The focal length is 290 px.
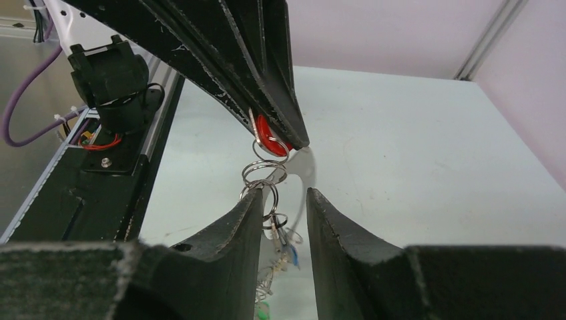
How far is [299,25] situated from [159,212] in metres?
0.52

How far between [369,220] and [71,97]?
558mm

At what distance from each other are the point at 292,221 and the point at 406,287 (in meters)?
0.38

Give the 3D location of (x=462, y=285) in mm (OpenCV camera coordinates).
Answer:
(20, 14, 32)

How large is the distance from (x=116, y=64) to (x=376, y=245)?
41.3cm

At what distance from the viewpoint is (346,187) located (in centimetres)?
45.8

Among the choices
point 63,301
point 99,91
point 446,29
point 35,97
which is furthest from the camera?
point 446,29

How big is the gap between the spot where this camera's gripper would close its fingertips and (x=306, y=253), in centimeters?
25.3

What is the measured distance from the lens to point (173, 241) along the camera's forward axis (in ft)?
1.21

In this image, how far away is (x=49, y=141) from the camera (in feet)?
1.46

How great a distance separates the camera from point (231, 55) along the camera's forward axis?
11.0 centimetres

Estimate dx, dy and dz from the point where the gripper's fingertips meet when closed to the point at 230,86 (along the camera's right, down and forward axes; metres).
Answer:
(-0.022, -0.048, -0.030)

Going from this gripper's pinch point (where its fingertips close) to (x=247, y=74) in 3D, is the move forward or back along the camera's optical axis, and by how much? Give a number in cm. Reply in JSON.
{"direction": "back", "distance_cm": 3.4}

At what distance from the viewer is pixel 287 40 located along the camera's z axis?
0.483 feet

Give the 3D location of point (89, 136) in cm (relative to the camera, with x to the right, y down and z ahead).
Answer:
(-31.3, -4.0, 45.6)

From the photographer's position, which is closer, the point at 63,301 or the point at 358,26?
the point at 63,301

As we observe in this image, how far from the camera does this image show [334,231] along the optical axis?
0.09m

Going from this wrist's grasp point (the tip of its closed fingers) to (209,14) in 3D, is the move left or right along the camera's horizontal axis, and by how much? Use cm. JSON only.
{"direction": "left", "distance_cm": 2.6}

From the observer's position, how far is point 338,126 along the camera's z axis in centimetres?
55.0

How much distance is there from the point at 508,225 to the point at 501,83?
15.37 inches

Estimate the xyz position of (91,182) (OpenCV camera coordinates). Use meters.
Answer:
(-0.274, 0.030, 0.403)

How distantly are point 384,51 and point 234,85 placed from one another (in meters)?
0.71

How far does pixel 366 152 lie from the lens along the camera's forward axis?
1.688 feet

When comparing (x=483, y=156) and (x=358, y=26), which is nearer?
(x=483, y=156)

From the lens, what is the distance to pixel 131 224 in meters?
0.38

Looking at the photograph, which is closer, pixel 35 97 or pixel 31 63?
pixel 35 97

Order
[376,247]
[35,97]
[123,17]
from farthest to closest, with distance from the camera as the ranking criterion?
[35,97] > [123,17] > [376,247]
